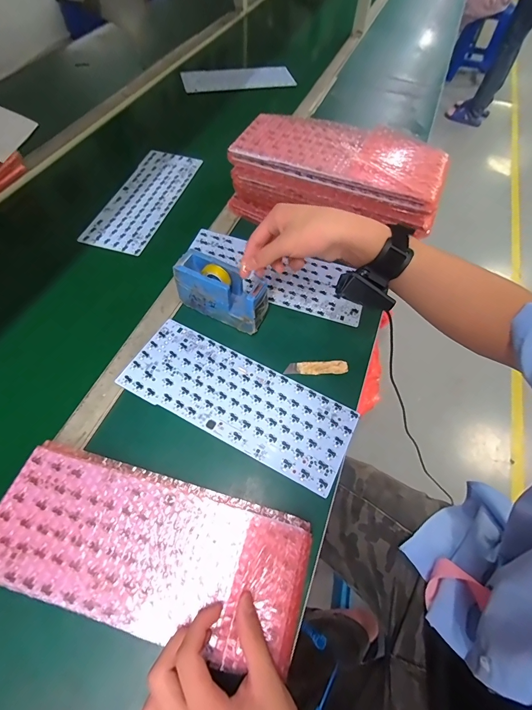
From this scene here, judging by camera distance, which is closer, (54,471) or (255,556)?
(255,556)

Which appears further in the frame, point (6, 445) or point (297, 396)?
point (6, 445)

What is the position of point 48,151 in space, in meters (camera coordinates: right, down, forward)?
(-0.497, -0.463, 0.758)

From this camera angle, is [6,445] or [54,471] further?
[6,445]

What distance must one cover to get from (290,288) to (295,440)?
251 mm

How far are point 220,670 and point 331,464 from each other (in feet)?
0.72

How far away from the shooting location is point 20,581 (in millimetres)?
313

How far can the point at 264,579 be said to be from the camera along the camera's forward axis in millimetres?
323

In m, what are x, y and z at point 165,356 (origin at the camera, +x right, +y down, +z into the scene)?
(-0.143, 0.002, 0.474)

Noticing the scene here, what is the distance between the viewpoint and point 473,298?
15.19 inches

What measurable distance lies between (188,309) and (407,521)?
1.495ft

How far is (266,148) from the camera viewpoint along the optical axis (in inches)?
20.31

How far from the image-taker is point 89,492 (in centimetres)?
35.5

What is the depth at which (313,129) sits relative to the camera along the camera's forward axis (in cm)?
53.4

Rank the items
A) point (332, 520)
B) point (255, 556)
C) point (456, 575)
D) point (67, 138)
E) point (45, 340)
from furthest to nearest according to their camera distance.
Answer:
point (67, 138), point (45, 340), point (332, 520), point (456, 575), point (255, 556)

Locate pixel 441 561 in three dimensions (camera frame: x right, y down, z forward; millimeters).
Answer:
(236, 278, 447)

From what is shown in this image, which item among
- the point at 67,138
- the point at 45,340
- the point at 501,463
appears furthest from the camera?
the point at 501,463

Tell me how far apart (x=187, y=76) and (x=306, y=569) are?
118.5 cm

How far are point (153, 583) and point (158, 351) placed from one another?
278mm

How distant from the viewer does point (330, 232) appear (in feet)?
1.22

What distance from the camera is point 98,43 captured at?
0.91m

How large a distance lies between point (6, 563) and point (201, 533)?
0.611 ft

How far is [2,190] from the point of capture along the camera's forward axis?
63.3cm
